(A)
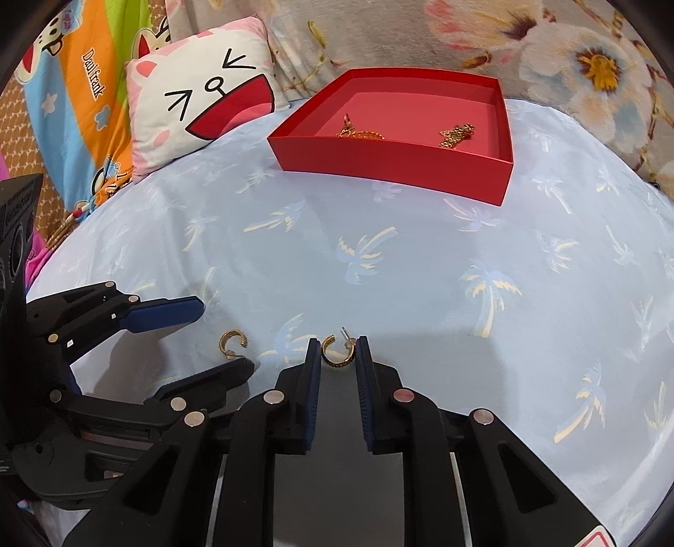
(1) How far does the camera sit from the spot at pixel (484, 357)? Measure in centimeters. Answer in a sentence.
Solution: I'd estimate 12 centimeters.
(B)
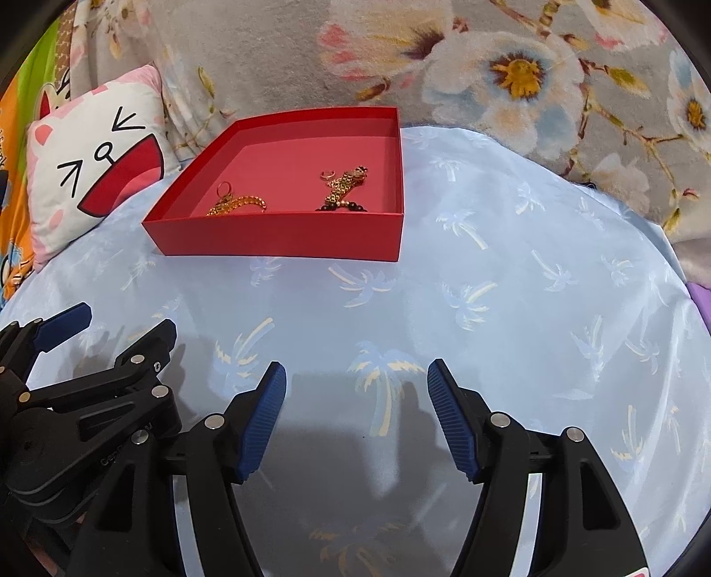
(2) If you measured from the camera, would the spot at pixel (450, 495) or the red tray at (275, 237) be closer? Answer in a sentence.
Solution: The spot at pixel (450, 495) is closest.
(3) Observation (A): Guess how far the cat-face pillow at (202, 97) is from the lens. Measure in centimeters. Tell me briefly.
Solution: Looks like 36 centimeters.
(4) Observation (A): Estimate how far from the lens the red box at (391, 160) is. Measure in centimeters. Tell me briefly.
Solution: Approximately 21 centimeters.
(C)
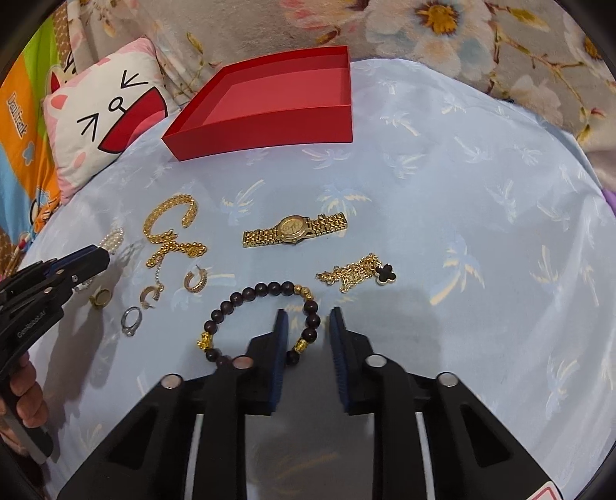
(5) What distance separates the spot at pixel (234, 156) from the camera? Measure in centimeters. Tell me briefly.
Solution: Roughly 25 centimeters.
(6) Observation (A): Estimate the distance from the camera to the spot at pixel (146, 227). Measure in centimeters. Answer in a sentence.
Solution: The spot at pixel (146, 227) sits about 26 centimeters away.
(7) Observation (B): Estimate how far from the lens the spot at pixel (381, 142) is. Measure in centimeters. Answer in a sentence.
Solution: It's 33 centimeters away.
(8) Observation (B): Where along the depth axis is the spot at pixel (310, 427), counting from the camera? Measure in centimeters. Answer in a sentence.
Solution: It's about 13 centimeters away.
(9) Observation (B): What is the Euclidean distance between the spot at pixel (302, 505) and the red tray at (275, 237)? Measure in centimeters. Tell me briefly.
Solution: Best guess: 18 centimeters.
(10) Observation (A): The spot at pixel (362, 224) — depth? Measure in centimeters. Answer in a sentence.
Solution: The depth is 20 centimeters.
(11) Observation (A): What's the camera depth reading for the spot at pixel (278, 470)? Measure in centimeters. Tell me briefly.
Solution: Estimated at 10 centimeters.
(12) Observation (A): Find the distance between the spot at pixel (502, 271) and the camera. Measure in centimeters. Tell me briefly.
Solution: Estimated at 15 centimeters.
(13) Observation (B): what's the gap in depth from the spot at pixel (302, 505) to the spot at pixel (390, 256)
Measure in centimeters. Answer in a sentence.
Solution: It's 11 centimeters farther away.
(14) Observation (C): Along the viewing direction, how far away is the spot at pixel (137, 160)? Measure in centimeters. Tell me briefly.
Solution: 33 centimeters, roughly.
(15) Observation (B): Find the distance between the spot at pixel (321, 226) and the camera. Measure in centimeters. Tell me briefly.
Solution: 19 centimeters from the camera.
